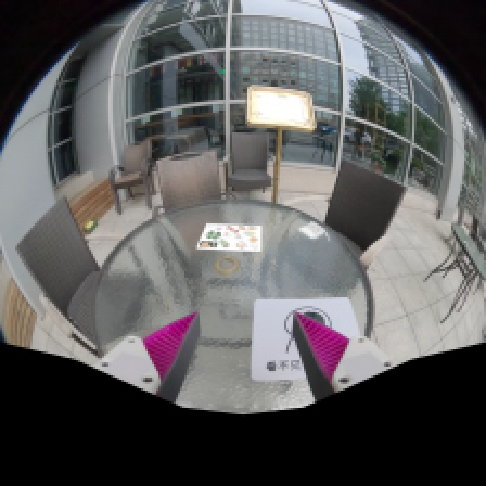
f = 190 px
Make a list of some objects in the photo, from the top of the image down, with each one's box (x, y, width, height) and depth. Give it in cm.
1. gold sign stand: [247, 87, 70, 117], 93.8 cm
2. gray wicker chair: [228, 132, 43, 59], 235.8 cm
3. gray wicker chair: [108, 141, 46, 74], 253.1 cm
4. gray wicker chair: [152, 152, 71, 65], 139.9 cm
5. gray wicker chair: [325, 161, 81, 108], 105.4 cm
6. wooden bench: [69, 178, 46, 52], 221.9 cm
7. colorful sticker sheet: [197, 223, 66, 29], 67.8 cm

